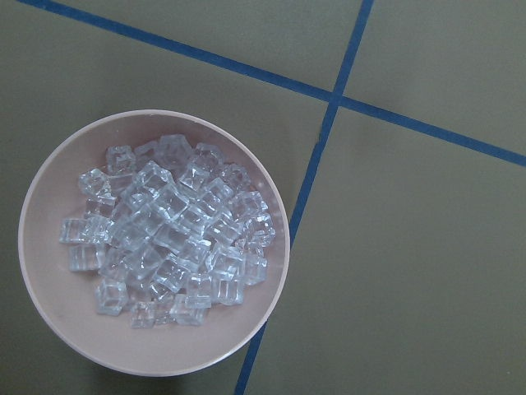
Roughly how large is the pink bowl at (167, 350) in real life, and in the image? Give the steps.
Actual size ≈ 20.2 cm
Edge pixels: (18, 242), (288, 242)
Apparent size = 288 - 18 = 270 px
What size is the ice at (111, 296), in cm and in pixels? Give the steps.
Actual size ≈ 3.0 cm
Edge pixels: (109, 314), (113, 279)
Apparent size = √((113 - 109)² + (314 - 279)²) = 35 px
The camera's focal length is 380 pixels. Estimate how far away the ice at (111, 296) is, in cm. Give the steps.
Depth = focal length · actual size / apparent size = 380 · 3.0 / 35 = 32.6 cm
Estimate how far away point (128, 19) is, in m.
0.362
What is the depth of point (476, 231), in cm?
38.4
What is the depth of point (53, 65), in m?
0.365
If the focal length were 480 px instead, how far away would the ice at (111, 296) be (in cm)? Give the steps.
Depth = focal length · actual size / apparent size = 480 · 3.0 / 35 = 41.1 cm
